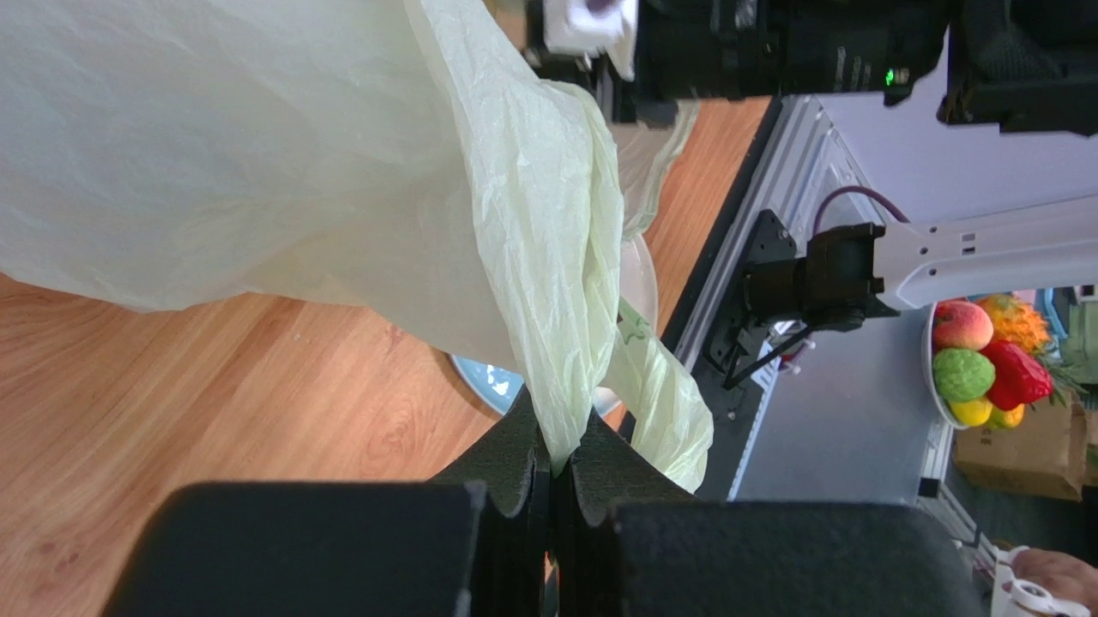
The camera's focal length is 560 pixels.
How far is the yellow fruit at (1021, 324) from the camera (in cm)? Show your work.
True size ≈ 9.9 cm
Opposite edges: (985, 310), (1049, 335)
Size in the image = √((1049 − 985)² + (335 − 310)²) = 69 px
Distance from the camera = focal length × true size / size in the image = 560 × 9.9 / 69 = 80.3 cm
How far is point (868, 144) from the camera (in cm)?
74.5
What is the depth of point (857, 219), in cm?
75.4
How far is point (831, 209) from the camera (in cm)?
71.3
